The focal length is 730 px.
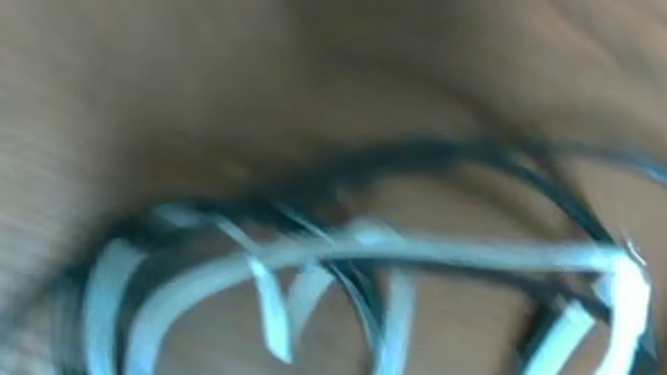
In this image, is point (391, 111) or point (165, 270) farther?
point (391, 111)

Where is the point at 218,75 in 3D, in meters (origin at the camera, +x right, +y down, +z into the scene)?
(-0.035, -0.034, 0.223)

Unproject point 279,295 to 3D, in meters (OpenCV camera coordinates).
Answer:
(-0.017, 0.033, 0.218)

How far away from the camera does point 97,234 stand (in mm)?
209

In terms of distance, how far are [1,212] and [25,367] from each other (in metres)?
0.044

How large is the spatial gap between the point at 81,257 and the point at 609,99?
0.586 ft

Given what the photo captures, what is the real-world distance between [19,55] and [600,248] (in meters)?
0.192

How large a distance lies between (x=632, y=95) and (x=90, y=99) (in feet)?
0.581

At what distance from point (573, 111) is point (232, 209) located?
11.9 centimetres

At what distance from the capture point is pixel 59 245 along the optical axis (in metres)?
0.206

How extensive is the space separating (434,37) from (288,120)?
56mm

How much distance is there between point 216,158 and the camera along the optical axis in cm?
22.0

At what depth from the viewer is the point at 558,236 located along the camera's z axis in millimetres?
242

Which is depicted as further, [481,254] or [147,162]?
[481,254]

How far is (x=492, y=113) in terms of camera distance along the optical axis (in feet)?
0.794

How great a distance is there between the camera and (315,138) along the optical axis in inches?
8.96

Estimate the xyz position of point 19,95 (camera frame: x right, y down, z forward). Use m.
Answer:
(-0.091, -0.026, 0.209)

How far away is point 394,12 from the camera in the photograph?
0.783ft

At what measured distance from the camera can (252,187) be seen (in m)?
0.221

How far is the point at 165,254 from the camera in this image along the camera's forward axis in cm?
21.2
